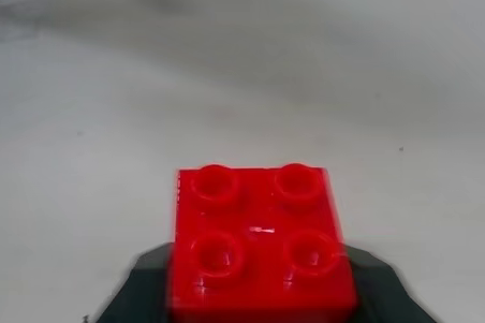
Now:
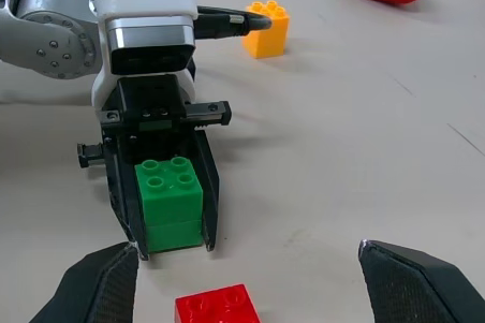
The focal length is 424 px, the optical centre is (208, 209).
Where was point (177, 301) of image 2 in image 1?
moved
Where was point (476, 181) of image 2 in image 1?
out of view
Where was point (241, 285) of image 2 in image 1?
moved
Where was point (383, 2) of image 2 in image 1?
out of view
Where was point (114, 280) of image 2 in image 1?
on the gripper
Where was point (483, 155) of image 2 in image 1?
out of view
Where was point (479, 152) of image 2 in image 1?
out of view
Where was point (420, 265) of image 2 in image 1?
on the gripper
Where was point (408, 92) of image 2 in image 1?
out of view
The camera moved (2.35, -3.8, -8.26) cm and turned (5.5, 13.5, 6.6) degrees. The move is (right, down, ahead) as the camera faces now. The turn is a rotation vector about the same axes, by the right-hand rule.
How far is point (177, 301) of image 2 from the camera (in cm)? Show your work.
In image 1: it moved, so can't triangulate
Depth by eye ≈ 18.2 cm
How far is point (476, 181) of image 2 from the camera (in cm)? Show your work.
In image 1: out of view, so can't triangulate
Depth by eye ≈ 30.5 cm
